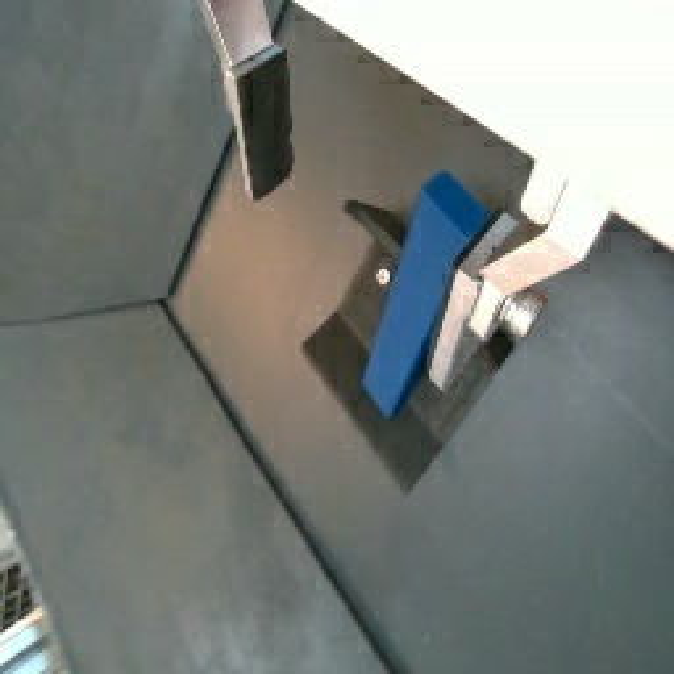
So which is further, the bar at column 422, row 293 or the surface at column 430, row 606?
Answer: It would be the surface at column 430, row 606.
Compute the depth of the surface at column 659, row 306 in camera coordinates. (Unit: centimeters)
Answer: The camera is 24.5 cm from the surface at column 659, row 306.
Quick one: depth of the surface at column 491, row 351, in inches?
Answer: That's 9.5 in.
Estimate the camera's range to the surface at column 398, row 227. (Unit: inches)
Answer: 12.0 in, roughly.
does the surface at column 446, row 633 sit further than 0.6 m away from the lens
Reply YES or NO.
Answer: NO.
